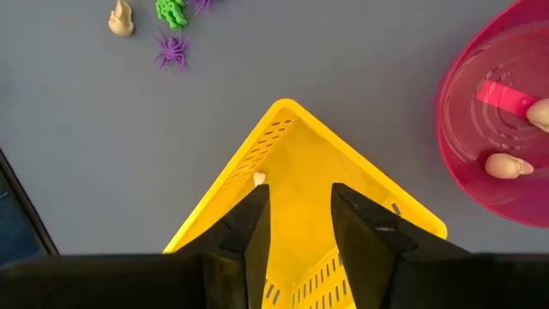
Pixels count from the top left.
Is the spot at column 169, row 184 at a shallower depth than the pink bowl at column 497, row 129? no
